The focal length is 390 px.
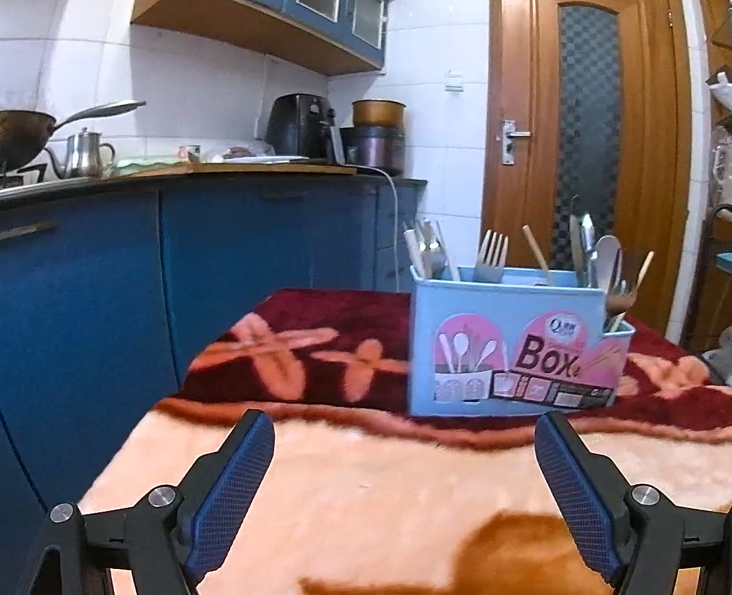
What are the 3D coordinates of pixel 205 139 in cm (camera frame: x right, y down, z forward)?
(-57.1, -54.8, 121.2)

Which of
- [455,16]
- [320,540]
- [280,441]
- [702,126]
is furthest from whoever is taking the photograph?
[455,16]

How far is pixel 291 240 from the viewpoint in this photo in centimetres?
98.1

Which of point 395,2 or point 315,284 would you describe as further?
point 395,2

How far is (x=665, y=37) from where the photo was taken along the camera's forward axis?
965 millimetres

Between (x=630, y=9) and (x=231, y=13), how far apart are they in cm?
149.9

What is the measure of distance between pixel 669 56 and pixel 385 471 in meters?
1.77

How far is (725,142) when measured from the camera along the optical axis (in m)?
0.82

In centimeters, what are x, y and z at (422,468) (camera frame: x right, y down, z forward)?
(3.3, 10.6, 22.5)

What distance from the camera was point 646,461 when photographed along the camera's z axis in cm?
20.5

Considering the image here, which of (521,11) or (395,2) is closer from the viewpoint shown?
(521,11)

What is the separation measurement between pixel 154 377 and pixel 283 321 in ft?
1.26

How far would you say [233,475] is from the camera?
8.4 cm

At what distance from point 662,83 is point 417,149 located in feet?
3.63

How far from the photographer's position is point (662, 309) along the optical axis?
1.25m

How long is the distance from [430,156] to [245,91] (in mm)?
824

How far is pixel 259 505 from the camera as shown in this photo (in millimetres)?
192

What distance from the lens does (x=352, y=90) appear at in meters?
1.70

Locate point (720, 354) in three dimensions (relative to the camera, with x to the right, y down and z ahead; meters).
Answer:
(0.563, 0.089, 0.432)

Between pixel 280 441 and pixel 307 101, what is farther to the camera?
pixel 307 101

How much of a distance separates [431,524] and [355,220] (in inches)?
44.49

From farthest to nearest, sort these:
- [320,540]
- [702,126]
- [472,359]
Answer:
[702,126], [472,359], [320,540]

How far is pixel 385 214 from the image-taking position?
140.7cm
